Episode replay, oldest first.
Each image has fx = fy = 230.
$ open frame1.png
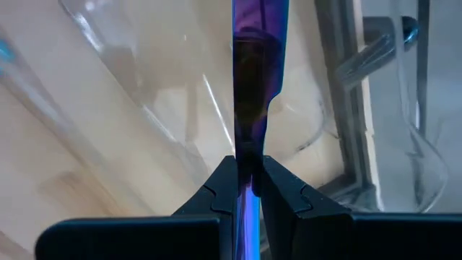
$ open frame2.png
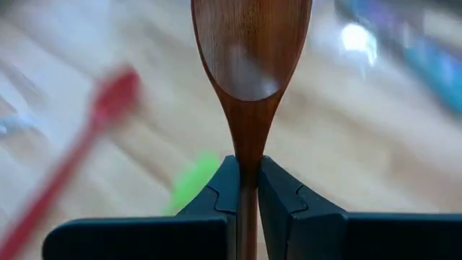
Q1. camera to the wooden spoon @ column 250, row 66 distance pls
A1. ~8 cm

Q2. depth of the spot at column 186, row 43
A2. ~35 cm

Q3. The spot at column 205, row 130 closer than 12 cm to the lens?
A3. No

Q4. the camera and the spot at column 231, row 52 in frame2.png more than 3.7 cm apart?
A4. Yes

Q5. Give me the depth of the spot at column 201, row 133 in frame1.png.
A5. ~21 cm

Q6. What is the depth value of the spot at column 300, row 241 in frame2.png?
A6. ~5 cm

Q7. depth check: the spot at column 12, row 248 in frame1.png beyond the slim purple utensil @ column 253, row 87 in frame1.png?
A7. Yes

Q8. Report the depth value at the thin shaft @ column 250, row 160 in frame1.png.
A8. ~9 cm

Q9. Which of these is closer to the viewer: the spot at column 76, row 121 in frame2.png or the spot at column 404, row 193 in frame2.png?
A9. The spot at column 404, row 193 in frame2.png

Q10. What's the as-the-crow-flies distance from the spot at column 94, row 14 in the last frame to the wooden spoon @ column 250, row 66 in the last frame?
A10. ~44 cm

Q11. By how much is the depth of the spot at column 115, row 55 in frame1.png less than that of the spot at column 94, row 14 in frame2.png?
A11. 23 cm

